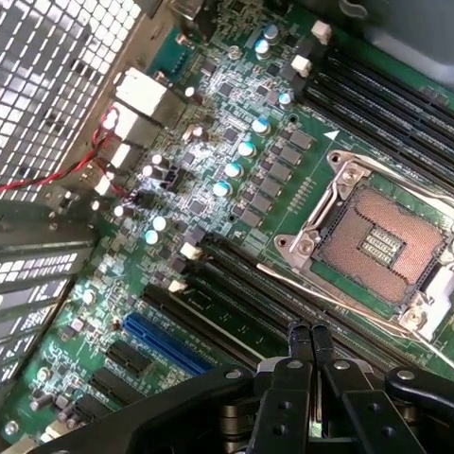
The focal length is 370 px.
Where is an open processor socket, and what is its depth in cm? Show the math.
Location: (382, 249)
Edge pixels: (352, 304), (412, 183)
Size in pixels = sqrt((412 - 352)^2 + (304 - 183)^2) = 135 px
Real size: about 7.4 cm
Distance from the camera = focal length * real size / size in pixels = 370 * 7.4 / 135 = 20.3 cm
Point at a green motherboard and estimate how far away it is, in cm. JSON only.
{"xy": [253, 124], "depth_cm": 20.5}
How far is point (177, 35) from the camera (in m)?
0.210
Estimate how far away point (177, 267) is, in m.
0.200
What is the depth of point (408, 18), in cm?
17.1
